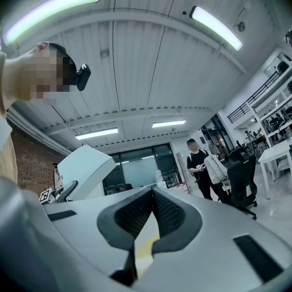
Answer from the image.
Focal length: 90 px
1. Please determine how far apart the spot at (85, 142) and the spot at (108, 146) are. I need it in meters. Tell me briefly.
Straight line: 1.23 m.
2. Range to the spot at (92, 74), in meters? Tell me briefly.
Looks like 1.37 m.
3. i need the depth for the spot at (176, 157)
I need it in meters. Tell me briefly.
Somewhere near 4.98 m.
4. Is distance camera to the spot at (108, 146) smaller than 7 m? Return a boolean.
True
5. Measure the straight-line distance from the spot at (92, 74) to the spot at (116, 172). I need it in meters. Answer in a sentence.
I'd say 4.43 m.
